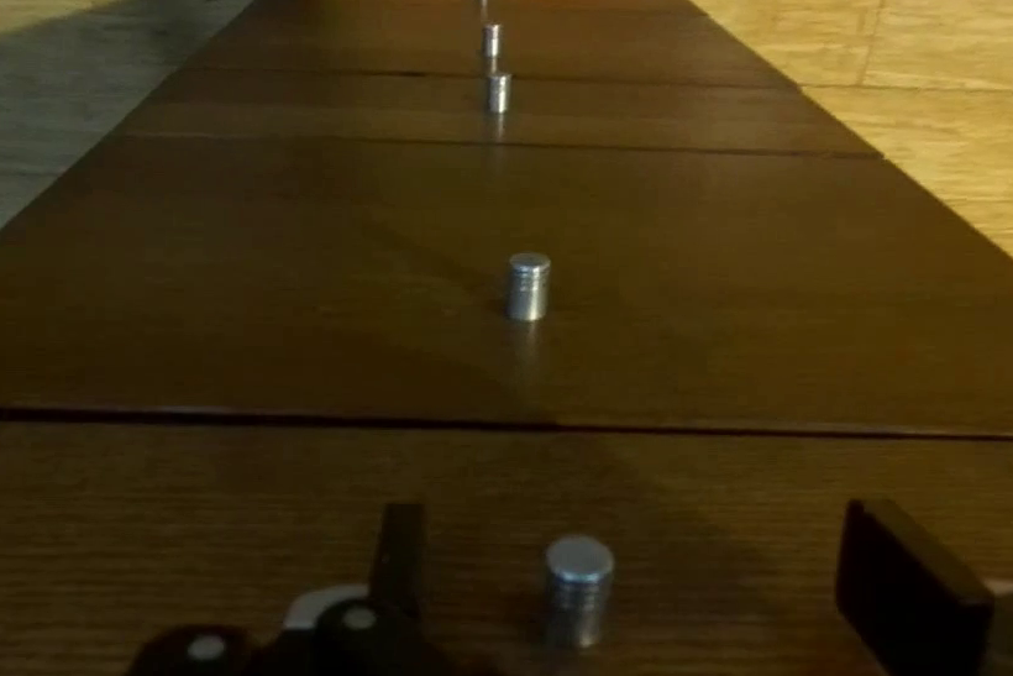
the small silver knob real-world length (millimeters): 20
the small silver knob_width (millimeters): 11
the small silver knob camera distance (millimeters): 155
